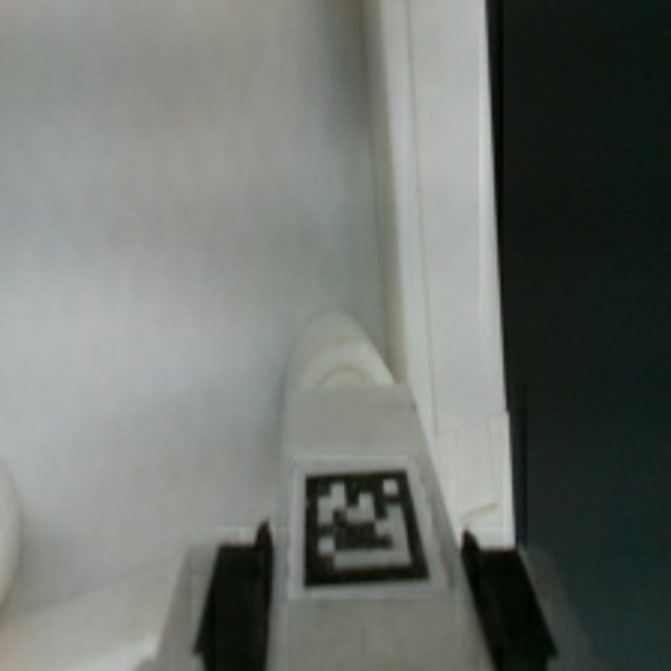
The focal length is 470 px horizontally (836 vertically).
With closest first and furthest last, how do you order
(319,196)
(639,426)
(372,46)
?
(372,46), (319,196), (639,426)

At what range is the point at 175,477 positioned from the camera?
154 millimetres

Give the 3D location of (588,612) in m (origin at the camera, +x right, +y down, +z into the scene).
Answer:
(0.094, 0.060, 0.180)

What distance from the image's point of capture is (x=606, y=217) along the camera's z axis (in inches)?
6.47

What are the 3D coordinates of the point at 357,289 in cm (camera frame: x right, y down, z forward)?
(0.6, -0.8, 15.5)

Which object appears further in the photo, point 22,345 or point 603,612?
point 603,612

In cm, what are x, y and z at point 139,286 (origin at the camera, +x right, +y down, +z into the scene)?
(-6.2, -0.8, 14.6)

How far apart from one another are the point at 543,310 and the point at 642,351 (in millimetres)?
40

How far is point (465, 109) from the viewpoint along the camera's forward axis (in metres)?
0.13

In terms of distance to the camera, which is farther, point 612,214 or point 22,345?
point 612,214

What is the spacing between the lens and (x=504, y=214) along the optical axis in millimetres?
159

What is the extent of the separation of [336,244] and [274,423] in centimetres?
3.9

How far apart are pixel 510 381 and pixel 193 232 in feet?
0.36

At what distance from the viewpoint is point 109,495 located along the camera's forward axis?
15.2 cm

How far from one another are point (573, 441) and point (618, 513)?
26 mm

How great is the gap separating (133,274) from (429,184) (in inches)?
3.55

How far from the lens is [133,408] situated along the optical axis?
150 mm

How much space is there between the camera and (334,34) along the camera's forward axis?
0.14m

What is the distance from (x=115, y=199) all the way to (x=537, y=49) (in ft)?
0.45

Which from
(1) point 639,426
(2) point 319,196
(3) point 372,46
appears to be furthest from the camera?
(1) point 639,426

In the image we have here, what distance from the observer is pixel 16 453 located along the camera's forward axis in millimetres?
147

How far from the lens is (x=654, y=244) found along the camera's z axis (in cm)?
16.8

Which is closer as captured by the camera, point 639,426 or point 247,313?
point 247,313
